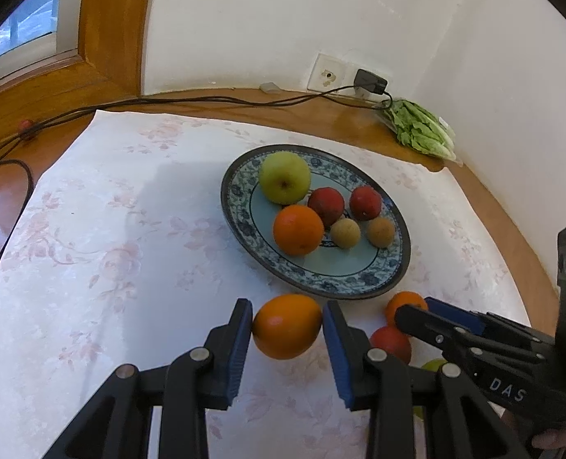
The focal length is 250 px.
Prompt: Of the two, the spot at <316, 41> and the spot at <168, 353>, which is closest to the camera? Return JSON.
Response: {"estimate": "spot at <168, 353>"}

Prompt: Tell me the distance from the viewpoint to the spot at <182, 384>. Report lengths in millimeters. Return JSON.
Response: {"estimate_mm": 60}

Prompt: I'd like the distance from the camera to the spot at <301, 387>. Report lengths in millimeters. Return JSON.
Response: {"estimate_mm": 129}

Prompt: How far back from the lens is the spot at <228, 356> (millimeters)? Return JSON.
Response: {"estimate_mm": 77}

Prompt: How far is the spot at <327, 374> from the spot at <301, 387> (millimeters)? Return JSON.
Response: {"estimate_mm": 20}

Prompt: Camera-to-spot at <327, 374> range (millimeters)? Return JSON.
Response: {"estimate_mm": 139}

Prompt: Estimate how far from the lens the spot at <427, 149> is. Report lengths in millimeters. Return JSON.
Response: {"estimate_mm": 450}

Prompt: What's the straight distance from the spot at <316, 41> over to the spot at <228, 356> (millimeters)? Return JSON.
Response: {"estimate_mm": 531}

